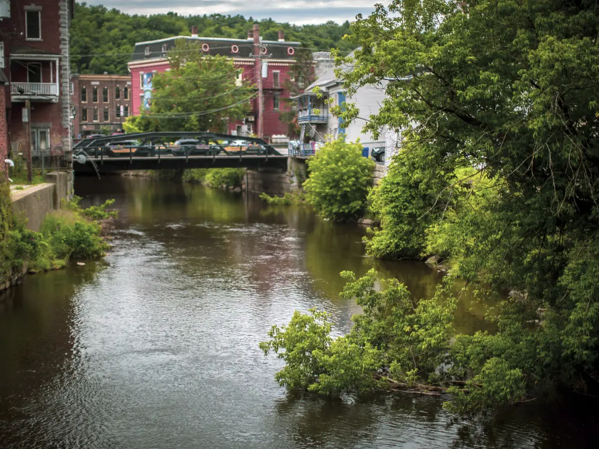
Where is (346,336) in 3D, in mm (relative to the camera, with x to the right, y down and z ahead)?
(946, 2251, 14684)

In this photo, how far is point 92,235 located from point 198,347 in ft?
41.9

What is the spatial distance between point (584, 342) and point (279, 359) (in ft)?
22.3

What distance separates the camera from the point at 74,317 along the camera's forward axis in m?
19.7

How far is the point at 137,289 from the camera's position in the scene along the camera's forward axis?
2291cm

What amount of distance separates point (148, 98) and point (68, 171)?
123 feet

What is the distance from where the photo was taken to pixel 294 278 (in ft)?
81.6

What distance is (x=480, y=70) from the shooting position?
12819mm

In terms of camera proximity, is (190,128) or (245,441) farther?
(190,128)

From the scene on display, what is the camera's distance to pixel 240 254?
29646 millimetres

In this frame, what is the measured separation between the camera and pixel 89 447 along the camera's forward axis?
12132 mm

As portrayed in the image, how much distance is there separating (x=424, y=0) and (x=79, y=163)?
119ft

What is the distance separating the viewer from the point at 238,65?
7631 centimetres

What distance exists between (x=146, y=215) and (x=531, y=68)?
32892mm

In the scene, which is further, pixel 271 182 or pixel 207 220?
pixel 271 182

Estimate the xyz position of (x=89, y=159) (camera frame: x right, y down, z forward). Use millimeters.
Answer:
(-12699, -3929, 44042)

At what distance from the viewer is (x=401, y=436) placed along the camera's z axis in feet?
40.9

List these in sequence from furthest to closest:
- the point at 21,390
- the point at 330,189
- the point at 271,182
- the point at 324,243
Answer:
the point at 271,182, the point at 330,189, the point at 324,243, the point at 21,390

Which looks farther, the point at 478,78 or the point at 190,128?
the point at 190,128

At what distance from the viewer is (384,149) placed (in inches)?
1618

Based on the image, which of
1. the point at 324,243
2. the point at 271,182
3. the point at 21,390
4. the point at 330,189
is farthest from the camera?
the point at 271,182

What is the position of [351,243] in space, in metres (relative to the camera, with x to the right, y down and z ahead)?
(2.28, 0.86, 32.34)

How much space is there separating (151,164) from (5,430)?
35.9 m
